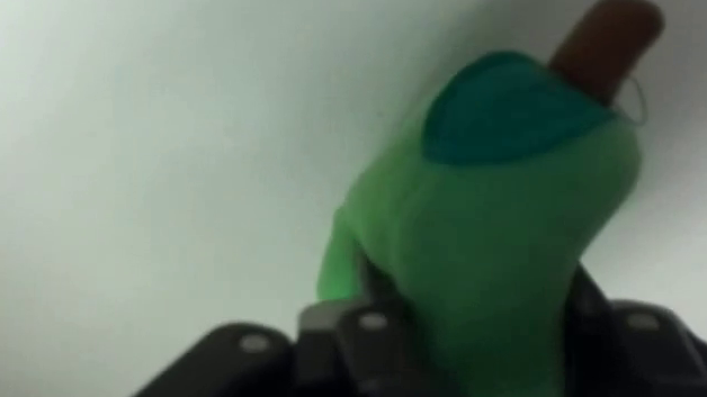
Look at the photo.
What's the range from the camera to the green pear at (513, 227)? 14.4 cm
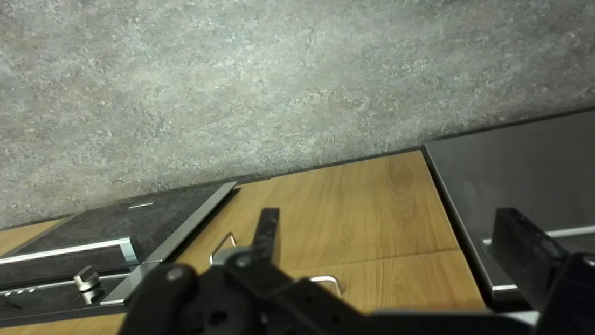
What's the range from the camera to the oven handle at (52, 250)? 84.3 cm
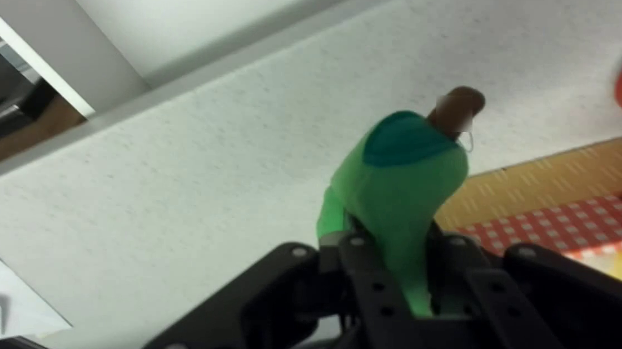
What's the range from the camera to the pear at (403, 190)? 13.9 cm
